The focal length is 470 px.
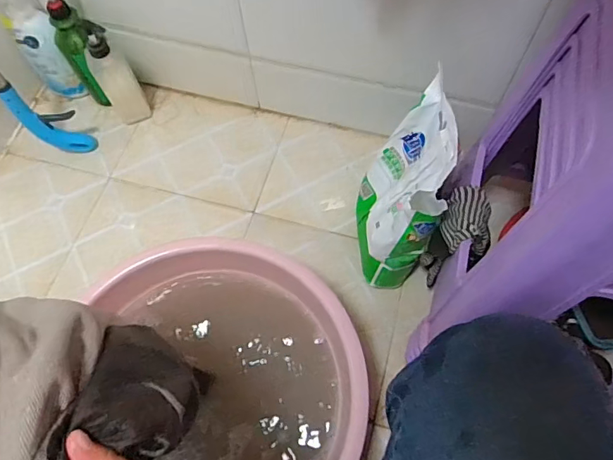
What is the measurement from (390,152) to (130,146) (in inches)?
21.20

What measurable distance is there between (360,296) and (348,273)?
4.8 cm

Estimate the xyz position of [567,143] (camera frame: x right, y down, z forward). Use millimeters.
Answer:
(223, -73, 395)

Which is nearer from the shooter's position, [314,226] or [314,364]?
[314,364]

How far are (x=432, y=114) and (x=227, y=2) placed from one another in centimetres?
40.7

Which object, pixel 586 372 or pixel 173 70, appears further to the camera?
pixel 173 70

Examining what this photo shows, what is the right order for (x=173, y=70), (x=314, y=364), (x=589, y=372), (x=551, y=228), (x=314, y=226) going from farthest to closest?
(x=173, y=70) → (x=314, y=226) → (x=314, y=364) → (x=551, y=228) → (x=589, y=372)

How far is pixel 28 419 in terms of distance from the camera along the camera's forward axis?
289 mm

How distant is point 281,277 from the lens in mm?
698

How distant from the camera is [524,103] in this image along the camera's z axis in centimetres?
55.9

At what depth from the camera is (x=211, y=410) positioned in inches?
25.33

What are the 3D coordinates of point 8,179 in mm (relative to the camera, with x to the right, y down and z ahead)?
(-590, -100, 953)

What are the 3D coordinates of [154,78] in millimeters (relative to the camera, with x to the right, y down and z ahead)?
(-321, -319, 1005)

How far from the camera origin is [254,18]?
0.81 m

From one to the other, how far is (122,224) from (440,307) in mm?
600

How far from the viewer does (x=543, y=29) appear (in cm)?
64.4

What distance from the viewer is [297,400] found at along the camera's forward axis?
0.64 metres

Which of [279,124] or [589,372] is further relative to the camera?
[279,124]

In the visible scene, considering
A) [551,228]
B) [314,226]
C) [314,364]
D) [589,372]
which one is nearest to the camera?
[589,372]

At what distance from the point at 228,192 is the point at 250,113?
0.20 metres

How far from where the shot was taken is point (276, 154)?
0.94 metres

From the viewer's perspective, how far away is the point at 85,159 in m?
0.97

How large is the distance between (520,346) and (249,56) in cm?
70.9
